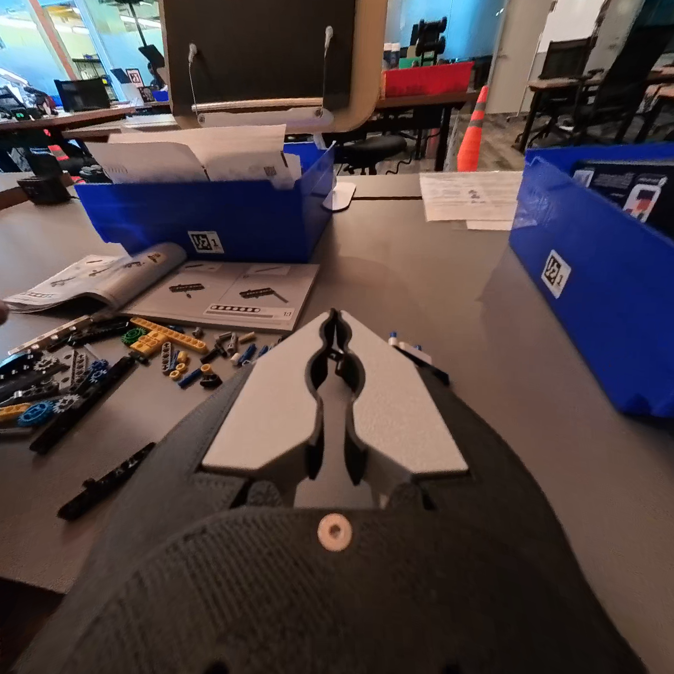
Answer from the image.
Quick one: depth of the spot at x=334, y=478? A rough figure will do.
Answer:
Around 17cm.
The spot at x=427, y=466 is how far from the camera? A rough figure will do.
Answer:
Around 6cm.
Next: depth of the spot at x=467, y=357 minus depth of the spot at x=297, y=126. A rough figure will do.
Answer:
Around -18cm.
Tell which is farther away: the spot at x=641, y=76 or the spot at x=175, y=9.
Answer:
The spot at x=641, y=76.
